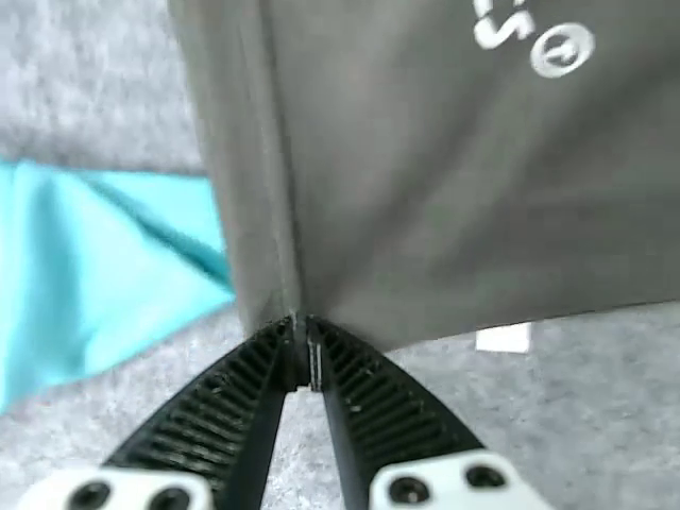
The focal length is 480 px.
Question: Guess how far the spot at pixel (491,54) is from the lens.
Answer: 12.1 cm

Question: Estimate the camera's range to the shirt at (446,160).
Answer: 12.8 cm

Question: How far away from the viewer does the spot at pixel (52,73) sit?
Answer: 12.8 cm

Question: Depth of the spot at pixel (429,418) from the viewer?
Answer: 8.9 cm

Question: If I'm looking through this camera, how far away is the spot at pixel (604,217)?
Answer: 12.9 cm

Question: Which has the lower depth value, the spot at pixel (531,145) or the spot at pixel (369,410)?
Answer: The spot at pixel (369,410)

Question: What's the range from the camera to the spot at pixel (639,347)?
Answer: 14.1 cm

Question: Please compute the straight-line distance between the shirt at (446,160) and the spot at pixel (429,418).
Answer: 6.8 cm

